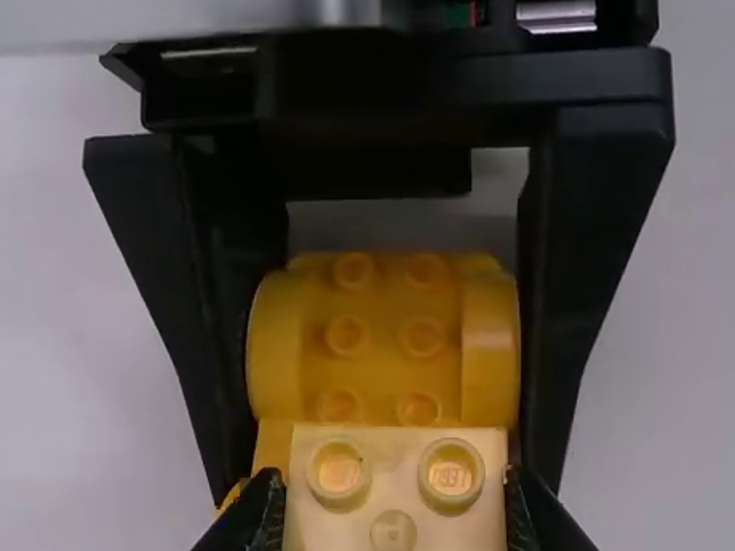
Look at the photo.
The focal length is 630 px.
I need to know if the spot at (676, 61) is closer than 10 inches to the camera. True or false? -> true
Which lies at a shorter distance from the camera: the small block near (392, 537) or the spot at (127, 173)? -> The small block near (392, 537), by the look of it.
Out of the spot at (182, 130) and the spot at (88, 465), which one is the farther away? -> That would be the spot at (88, 465).
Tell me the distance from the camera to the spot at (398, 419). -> Depth: 4.0 inches.
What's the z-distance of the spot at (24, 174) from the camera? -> 7.8 inches from the camera.
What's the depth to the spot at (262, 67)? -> Roughly 4.3 inches from the viewpoint.
